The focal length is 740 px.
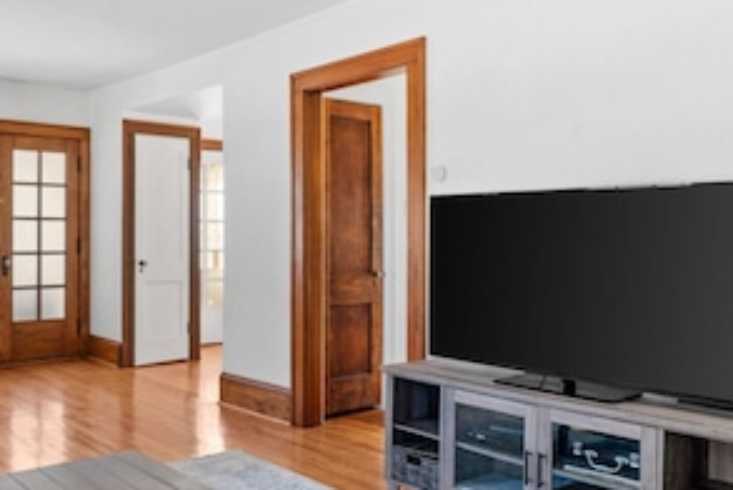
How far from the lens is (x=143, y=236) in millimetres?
6340

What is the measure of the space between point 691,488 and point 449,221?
1344 mm

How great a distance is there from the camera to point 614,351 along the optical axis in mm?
2959

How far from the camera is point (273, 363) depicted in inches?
187

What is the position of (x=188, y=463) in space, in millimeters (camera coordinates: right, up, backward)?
(-916, -1114, -3720)

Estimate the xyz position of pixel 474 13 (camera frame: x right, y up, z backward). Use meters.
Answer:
(0.48, 1.10, -3.67)

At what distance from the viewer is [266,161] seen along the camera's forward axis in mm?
4795

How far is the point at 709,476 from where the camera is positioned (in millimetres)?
2927

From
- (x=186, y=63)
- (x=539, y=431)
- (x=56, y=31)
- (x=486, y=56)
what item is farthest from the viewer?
(x=186, y=63)

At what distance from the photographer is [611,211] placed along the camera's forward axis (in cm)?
298

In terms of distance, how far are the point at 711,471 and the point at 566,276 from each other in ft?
2.68

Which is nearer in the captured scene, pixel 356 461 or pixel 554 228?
pixel 554 228

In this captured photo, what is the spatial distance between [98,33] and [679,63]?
133 inches

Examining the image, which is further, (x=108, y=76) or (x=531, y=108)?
(x=108, y=76)

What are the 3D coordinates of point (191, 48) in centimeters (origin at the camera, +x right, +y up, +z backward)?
(-126, 141, -513)

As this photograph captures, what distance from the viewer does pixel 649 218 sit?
2897 mm

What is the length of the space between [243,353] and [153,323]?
1844 millimetres

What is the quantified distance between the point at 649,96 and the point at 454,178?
0.93m

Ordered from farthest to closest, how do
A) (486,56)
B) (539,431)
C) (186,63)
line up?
(186,63) > (486,56) > (539,431)

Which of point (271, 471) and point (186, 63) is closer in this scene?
point (271, 471)

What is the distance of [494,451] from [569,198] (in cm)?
104

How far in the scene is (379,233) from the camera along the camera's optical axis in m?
5.14

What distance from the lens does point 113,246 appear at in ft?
20.7
